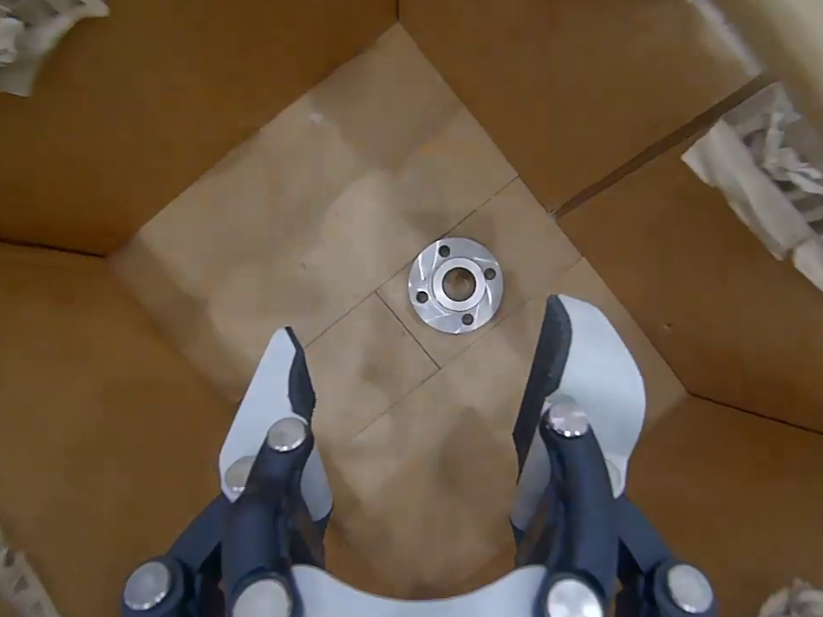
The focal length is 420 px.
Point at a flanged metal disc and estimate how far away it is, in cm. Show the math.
Pixel: (455, 282)
Edge pixels: (455, 237), (455, 334)
Size in pixels = 334 - 237 = 97 px
Physical size ≈ 5.8 cm
Distance = focal length * physical size / size in pixels = 420 * 5.8 / 97 = 25.1 cm
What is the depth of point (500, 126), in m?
0.234
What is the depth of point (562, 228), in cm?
25.6
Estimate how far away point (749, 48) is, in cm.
9.9
